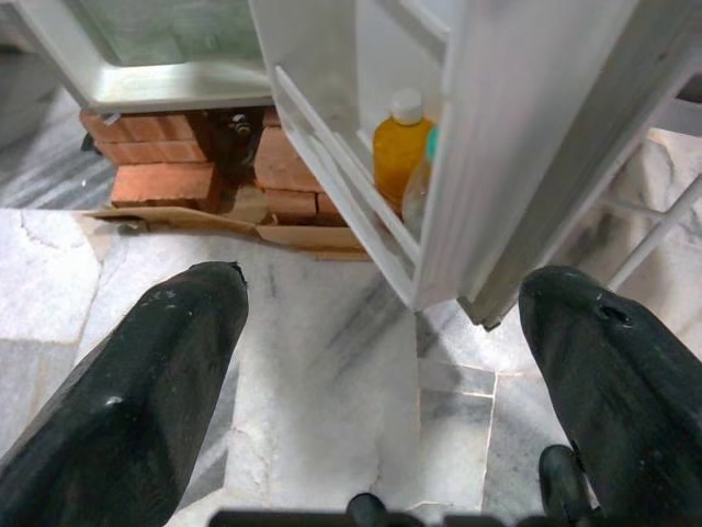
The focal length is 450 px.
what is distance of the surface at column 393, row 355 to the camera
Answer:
I'd say 73.6 centimetres.
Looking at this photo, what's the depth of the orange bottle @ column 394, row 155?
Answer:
40.7 centimetres from the camera.
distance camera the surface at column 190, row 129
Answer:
78.7 centimetres.
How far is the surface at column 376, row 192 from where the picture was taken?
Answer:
It's 41.0 centimetres away.
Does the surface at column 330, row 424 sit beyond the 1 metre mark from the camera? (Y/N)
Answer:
N
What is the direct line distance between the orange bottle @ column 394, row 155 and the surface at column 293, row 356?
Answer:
Straight line: 44.9 centimetres.
